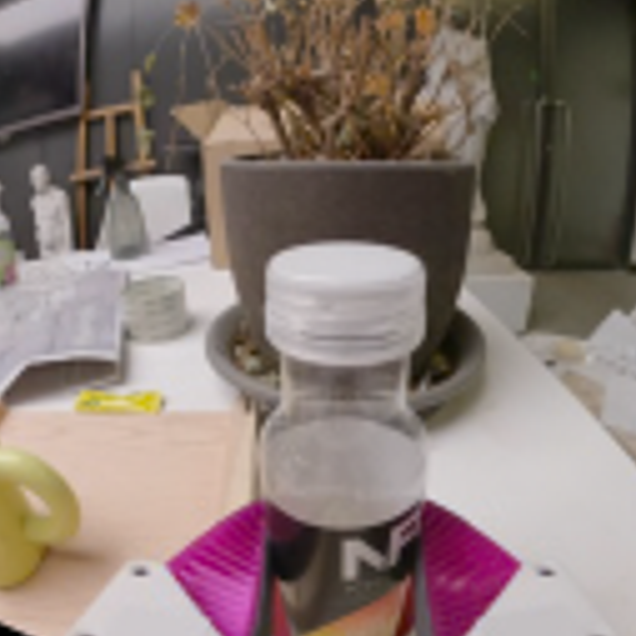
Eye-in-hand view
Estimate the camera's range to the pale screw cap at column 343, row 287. The pale screw cap at column 343, row 287 has a depth from the camera of 8.7 cm.
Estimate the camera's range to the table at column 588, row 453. The table at column 588, row 453 has a depth from the camera of 29.5 cm.
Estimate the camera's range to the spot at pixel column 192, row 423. The spot at pixel column 192, row 423 has a depth from the camera of 34.9 cm.
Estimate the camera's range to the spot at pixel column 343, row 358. The spot at pixel column 343, row 358 has a depth from the camera of 9.2 cm.
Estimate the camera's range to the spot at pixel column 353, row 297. The spot at pixel column 353, row 297 has a depth from the camera of 8.7 cm.
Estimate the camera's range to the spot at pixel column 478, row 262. The spot at pixel column 478, row 262 has a depth from the camera of 202.0 cm.
